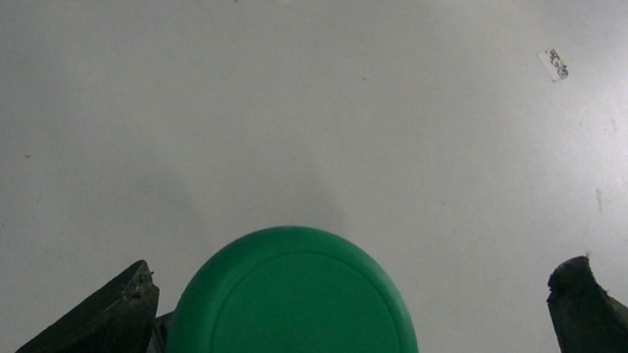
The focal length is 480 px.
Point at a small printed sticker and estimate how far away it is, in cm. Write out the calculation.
Pixel: (552, 60)
Opposite edges: (546, 50), (563, 79)
Apparent size = √((563 - 546)² + (79 - 50)²) = 34 px
Actual size ≈ 2.0 cm
Depth = focal length × actual size / apparent size = 480 × 2.0 / 34 = 28.2 cm
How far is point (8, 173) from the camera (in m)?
0.14
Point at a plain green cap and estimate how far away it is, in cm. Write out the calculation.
Pixel: (292, 350)
Opposite edges: (168, 337), (415, 337)
Apparent size = 415 - 168 = 247 px
Actual size ≈ 4.3 cm
Depth = focal length × actual size / apparent size = 480 × 4.3 / 247 = 8.4 cm
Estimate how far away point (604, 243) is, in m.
0.22
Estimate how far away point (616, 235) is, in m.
0.23
